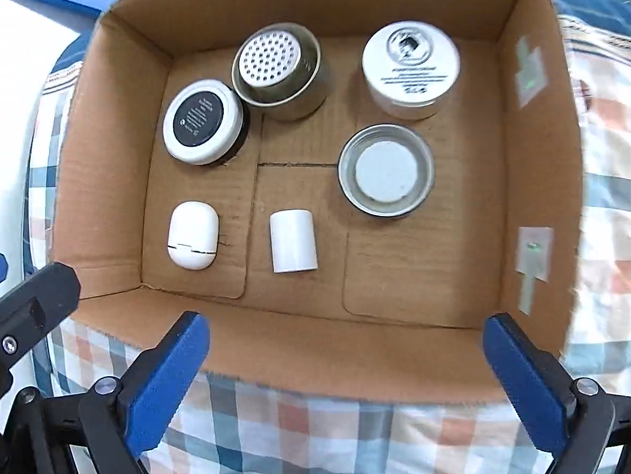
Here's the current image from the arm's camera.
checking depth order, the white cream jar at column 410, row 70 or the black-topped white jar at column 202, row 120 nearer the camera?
That would be the white cream jar.

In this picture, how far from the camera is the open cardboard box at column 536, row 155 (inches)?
I'd say 6.9 inches.

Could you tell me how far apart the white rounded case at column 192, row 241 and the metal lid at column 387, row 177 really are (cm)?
Best guess: 15.8 centimeters.

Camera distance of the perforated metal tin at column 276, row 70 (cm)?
20.6 centimeters from the camera.

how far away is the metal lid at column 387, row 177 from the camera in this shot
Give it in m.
Estimated at 0.219 meters.

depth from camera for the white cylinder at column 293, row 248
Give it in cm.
The white cylinder at column 293, row 248 sits about 22.8 centimeters away.

